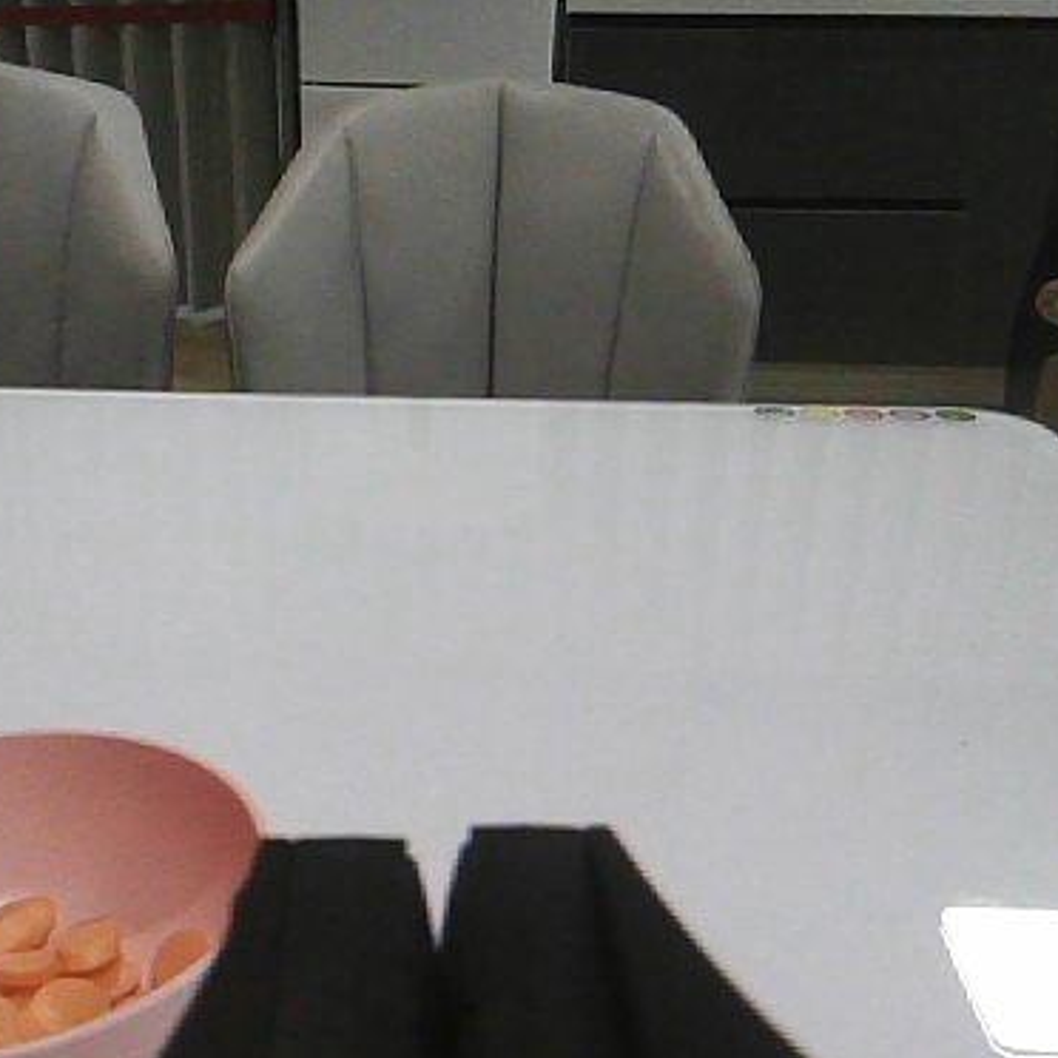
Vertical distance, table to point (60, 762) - 4.9 centimeters
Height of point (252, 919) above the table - 20.4 centimeters
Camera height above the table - 26.8 centimeters
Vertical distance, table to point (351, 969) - 20.5 centimeters
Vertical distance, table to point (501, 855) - 20.1 centimeters
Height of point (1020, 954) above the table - 0.0 centimeters
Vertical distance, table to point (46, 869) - 2.1 centimeters
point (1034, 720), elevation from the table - 0.0 centimeters
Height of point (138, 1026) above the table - 5.2 centimeters
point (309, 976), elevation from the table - 20.5 centimeters
